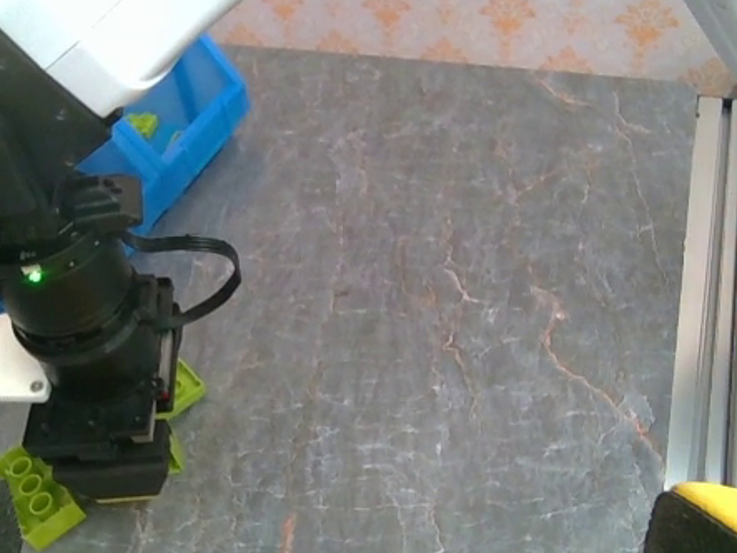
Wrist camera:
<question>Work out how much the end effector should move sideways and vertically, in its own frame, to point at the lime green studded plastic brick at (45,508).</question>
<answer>To center the lime green studded plastic brick at (45,508) on the tool axis, the gripper moves 16.8 cm left and 21.9 cm down.</answer>
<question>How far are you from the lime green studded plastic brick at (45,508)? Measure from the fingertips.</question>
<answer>About 34.7 cm from the lime green studded plastic brick at (45,508).</answer>
